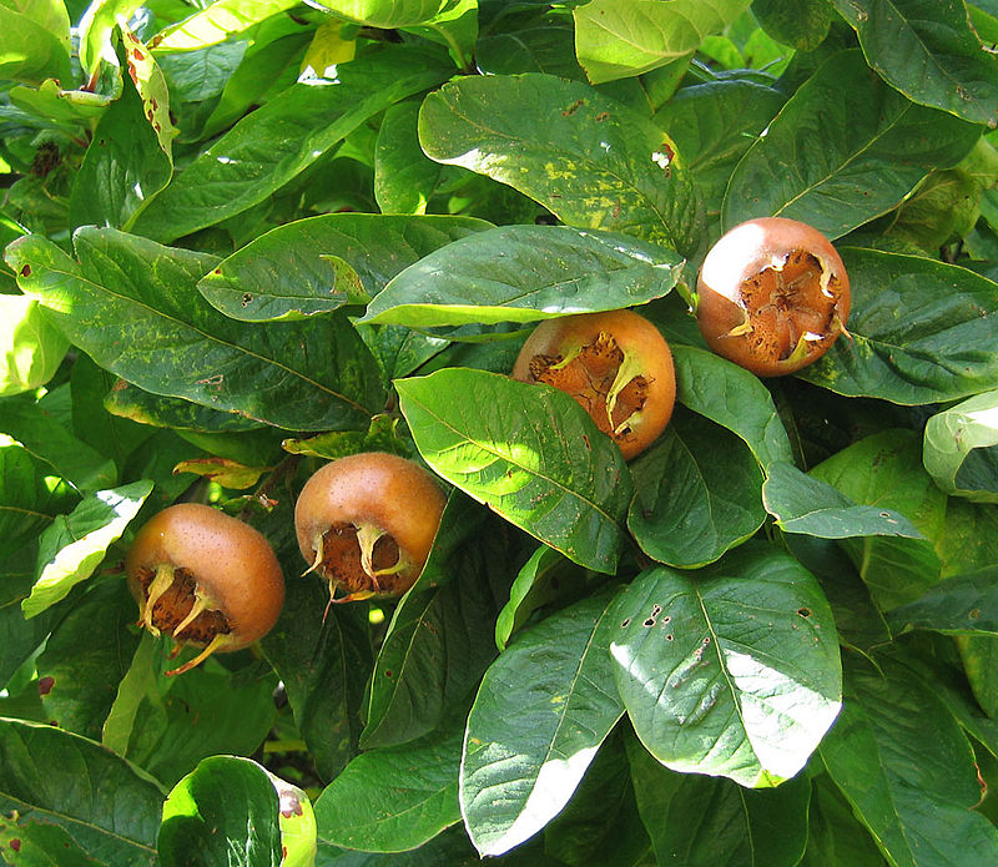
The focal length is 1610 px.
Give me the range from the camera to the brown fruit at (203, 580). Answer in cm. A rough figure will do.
~41 centimeters.
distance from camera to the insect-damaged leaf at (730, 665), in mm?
~354 millimeters.
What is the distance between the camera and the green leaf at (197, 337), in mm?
~424 millimeters.
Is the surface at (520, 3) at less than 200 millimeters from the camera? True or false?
False.
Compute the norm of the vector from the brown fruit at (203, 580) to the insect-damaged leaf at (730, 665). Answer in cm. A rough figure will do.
~14 centimeters.
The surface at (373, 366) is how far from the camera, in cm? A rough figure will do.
~44 centimeters.
